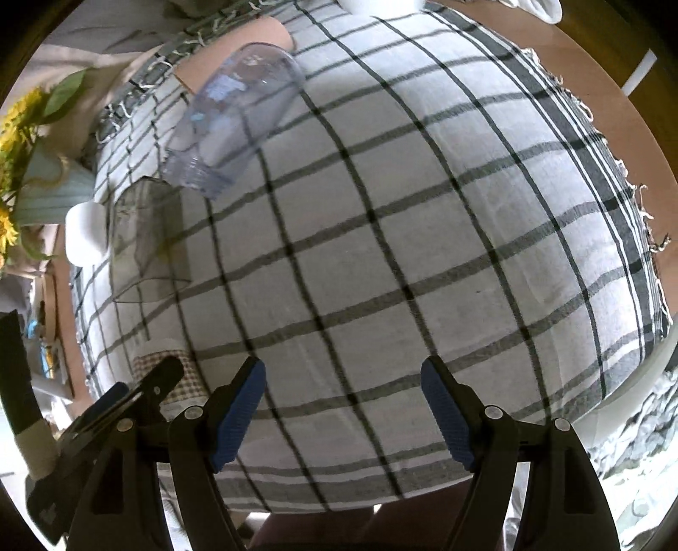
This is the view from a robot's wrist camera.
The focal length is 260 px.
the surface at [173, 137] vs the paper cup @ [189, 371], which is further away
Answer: The paper cup @ [189, 371].
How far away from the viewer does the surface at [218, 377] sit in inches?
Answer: 7.0 inches.
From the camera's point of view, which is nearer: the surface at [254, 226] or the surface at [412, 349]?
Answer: The surface at [412, 349].
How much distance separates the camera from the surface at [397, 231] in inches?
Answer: 6.1 inches.
